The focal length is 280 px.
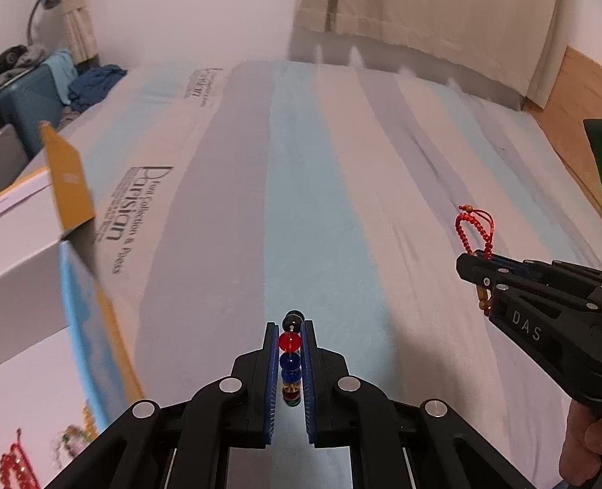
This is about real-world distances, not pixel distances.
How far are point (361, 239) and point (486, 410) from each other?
0.942 feet

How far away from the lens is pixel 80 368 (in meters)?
0.13

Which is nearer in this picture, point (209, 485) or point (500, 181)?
point (209, 485)

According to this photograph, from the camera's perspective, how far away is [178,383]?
23.3cm

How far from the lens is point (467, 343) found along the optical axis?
0.29 meters

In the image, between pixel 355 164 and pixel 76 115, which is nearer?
pixel 355 164

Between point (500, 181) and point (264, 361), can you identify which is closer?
point (264, 361)

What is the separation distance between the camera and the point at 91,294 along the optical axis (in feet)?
0.70

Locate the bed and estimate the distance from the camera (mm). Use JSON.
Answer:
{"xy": [336, 193], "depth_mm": 456}

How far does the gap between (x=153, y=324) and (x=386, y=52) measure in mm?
1226

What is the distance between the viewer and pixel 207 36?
0.82 m

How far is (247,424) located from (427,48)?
1215 mm

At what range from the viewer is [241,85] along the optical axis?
2.476ft

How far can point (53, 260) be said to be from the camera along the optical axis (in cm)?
19.1

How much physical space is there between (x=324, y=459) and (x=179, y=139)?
0.63m

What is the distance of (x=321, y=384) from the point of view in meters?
0.07

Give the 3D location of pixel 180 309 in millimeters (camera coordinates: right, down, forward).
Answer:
(-135, 72, 287)

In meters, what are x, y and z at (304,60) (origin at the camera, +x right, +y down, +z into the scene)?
(0.024, -0.743, 0.955)
